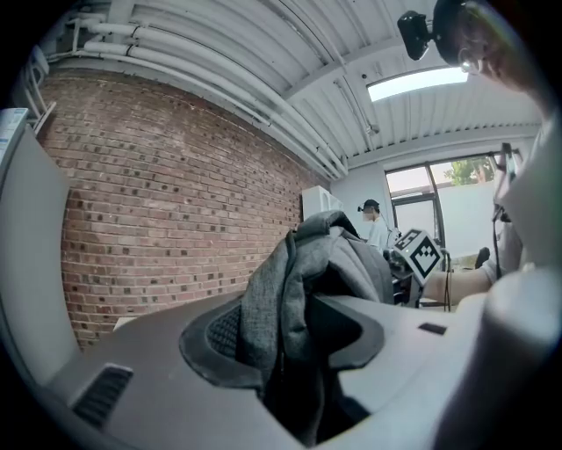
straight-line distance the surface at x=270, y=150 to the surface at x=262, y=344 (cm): 172
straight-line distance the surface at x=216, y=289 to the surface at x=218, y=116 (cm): 153
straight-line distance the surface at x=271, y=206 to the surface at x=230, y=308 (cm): 134
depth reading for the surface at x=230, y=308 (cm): 8
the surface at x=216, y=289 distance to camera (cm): 88
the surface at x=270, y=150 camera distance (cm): 148
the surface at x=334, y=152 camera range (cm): 230
